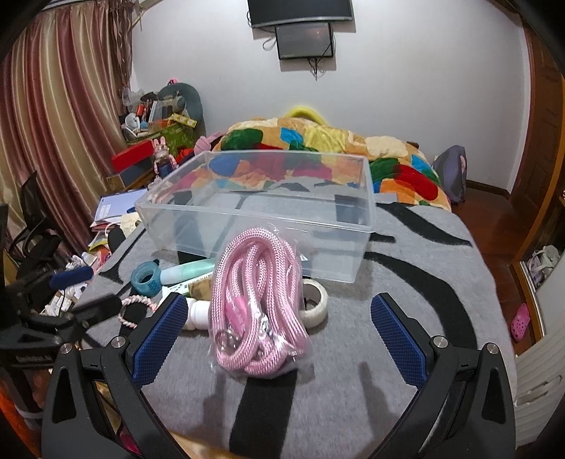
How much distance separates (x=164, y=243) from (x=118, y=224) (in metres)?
0.657

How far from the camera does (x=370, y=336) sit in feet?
0.507

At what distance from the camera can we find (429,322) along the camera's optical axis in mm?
150

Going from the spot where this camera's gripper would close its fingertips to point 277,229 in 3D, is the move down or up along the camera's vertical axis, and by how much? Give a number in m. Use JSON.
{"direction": "up", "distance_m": 0.041}

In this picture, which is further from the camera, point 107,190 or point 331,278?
point 107,190

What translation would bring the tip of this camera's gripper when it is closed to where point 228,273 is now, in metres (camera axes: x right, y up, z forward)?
(-0.043, 0.003, 0.052)

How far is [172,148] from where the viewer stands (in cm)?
150.1

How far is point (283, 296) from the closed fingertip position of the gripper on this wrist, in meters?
0.020

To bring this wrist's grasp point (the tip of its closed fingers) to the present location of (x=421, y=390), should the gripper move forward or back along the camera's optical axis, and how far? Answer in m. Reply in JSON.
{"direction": "back", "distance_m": 0.088}

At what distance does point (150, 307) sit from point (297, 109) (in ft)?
5.538

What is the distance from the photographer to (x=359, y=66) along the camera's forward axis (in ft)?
3.750

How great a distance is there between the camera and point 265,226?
18.2cm

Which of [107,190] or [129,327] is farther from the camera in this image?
[107,190]

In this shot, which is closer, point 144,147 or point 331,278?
point 331,278

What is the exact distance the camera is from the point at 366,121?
142.9 cm

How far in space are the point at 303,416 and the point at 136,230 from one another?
343 mm

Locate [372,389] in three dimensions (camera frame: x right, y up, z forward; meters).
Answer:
(0.070, -0.114, 0.119)

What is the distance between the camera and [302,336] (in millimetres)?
131

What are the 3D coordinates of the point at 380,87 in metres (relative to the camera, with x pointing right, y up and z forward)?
(0.762, 1.091, 1.204)

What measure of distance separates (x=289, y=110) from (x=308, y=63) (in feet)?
1.396

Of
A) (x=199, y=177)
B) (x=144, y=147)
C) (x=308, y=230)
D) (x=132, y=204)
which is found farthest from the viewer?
(x=144, y=147)

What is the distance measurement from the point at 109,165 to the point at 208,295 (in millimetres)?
1843

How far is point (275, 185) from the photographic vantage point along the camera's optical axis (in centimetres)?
32.9

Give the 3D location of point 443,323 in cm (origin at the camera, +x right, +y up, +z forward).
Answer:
(15.2, -8.1, 14.4)

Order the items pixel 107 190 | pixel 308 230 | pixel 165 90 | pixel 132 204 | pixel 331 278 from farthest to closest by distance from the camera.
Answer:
pixel 165 90 → pixel 107 190 → pixel 132 204 → pixel 331 278 → pixel 308 230

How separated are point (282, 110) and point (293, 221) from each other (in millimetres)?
1679

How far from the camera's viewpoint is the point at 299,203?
31.2cm
